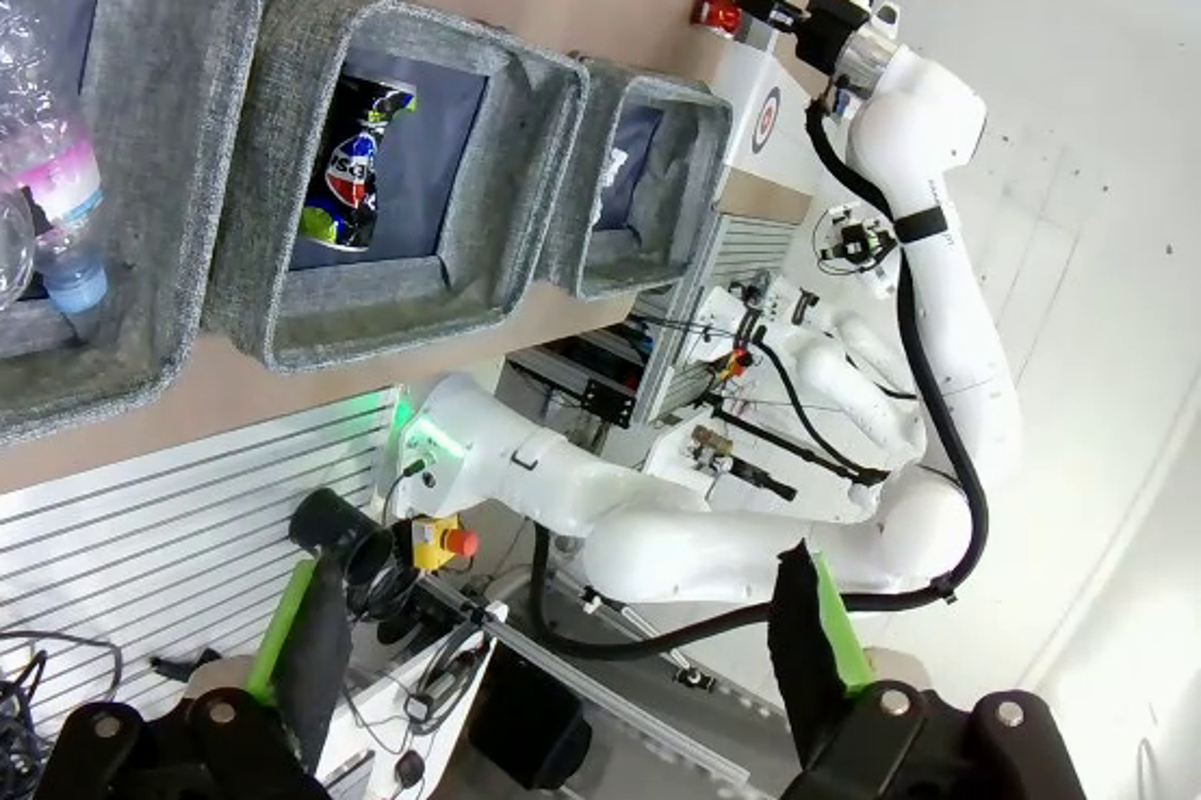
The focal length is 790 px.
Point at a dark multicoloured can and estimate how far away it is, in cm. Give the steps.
Location: (341, 198)
Edges: (330, 246), (379, 80)
Span in the image = sqrt((379 - 330)^2 + (246 - 80)^2) = 173 px
Real span ≈ 10.9 cm
Depth = focal length * real span / span in the image = 790 * 10.9 / 173 = 49.8 cm
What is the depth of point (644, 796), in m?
3.103
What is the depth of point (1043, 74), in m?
2.689
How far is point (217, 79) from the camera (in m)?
0.316
